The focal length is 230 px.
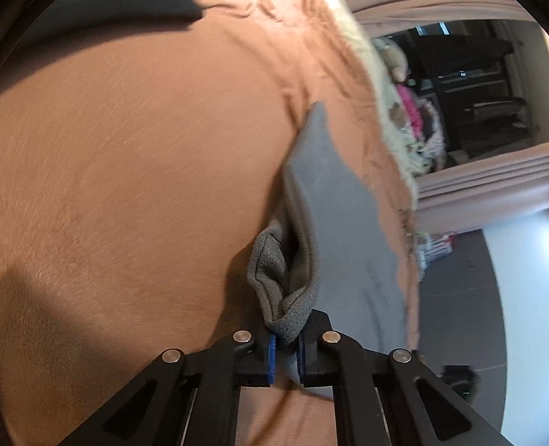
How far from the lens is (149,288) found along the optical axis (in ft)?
0.31

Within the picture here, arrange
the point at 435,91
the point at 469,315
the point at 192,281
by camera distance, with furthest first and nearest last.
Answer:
the point at 435,91 → the point at 469,315 → the point at 192,281

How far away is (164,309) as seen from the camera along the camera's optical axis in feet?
0.32

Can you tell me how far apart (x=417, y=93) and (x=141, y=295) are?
7.677 feet

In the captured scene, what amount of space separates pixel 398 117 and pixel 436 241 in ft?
3.65

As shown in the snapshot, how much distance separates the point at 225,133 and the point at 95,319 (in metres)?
0.14

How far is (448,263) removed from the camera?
1.62 meters

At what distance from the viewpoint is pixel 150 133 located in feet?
0.36

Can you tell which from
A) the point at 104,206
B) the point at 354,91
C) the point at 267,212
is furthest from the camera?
the point at 354,91

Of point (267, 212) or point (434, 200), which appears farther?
point (434, 200)

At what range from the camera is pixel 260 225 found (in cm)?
17.0

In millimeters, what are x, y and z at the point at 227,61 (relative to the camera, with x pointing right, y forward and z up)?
(-47, 179, 157)

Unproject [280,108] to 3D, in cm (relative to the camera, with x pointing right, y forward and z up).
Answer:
(0.6, 24.0, 13.1)

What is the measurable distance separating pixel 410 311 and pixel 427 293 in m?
1.23

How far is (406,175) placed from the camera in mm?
988

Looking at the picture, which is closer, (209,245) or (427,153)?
(209,245)

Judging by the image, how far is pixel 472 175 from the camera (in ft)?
4.04

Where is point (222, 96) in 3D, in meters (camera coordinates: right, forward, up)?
(-0.043, 0.165, 0.104)

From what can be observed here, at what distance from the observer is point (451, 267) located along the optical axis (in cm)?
158.4

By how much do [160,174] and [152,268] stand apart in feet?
0.17

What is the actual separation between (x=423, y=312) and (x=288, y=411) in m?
1.94

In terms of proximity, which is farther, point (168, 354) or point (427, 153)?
point (427, 153)

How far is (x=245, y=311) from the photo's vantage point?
0.14 m
